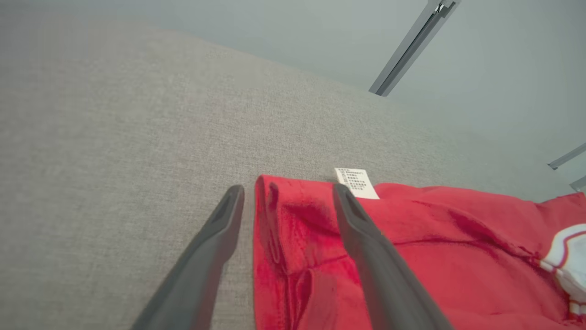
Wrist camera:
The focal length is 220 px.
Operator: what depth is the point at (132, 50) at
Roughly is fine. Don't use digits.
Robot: Two hundred five millimetres.
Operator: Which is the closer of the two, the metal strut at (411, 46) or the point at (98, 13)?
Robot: The point at (98, 13).
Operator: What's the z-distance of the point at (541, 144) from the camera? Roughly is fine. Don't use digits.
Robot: Eight hundred sixty-four millimetres.
